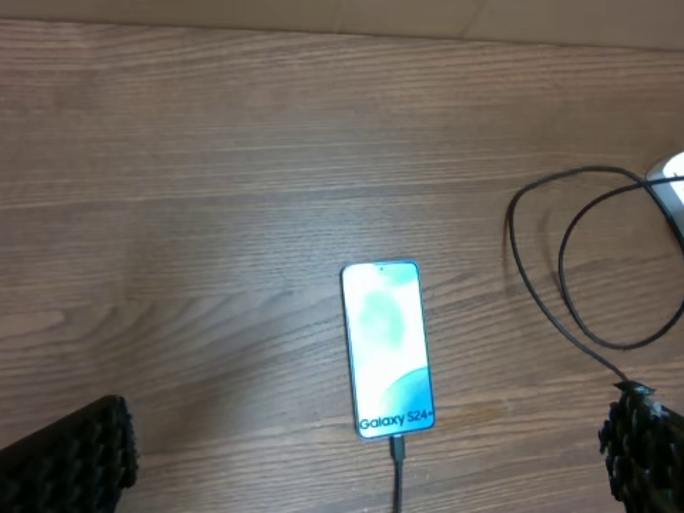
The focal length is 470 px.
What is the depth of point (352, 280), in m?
0.43
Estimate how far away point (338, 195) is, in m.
0.45
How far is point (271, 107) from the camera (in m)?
0.44
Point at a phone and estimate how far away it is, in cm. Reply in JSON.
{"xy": [381, 284], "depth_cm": 43.6}
